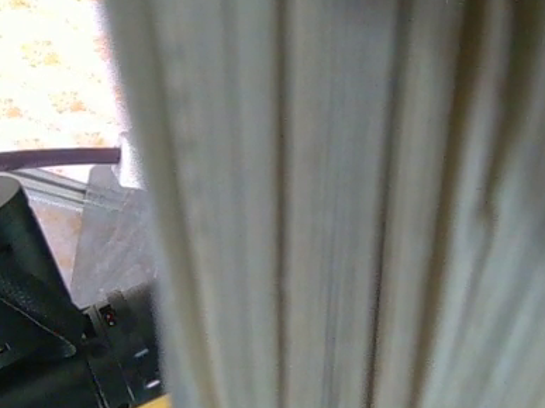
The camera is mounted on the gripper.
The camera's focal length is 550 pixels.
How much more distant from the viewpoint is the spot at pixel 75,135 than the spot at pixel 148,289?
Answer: approx. 58.2 cm
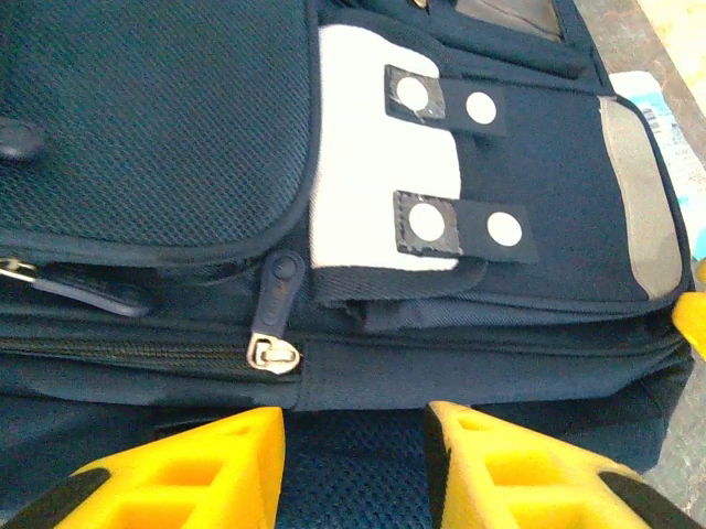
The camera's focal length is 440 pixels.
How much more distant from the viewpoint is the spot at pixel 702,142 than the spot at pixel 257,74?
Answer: approx. 29.5 cm
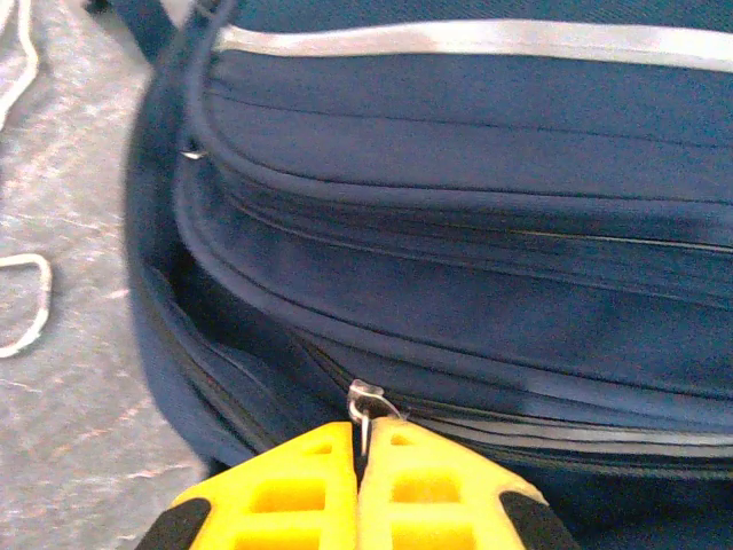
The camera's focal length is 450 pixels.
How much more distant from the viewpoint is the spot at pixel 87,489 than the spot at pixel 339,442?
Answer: approx. 9.7 cm
